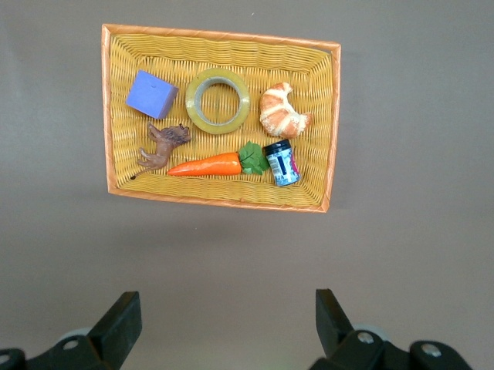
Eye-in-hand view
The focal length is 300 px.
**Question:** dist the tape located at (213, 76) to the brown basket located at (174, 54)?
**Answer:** 3.2 in

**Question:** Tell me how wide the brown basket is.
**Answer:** 15.5 in

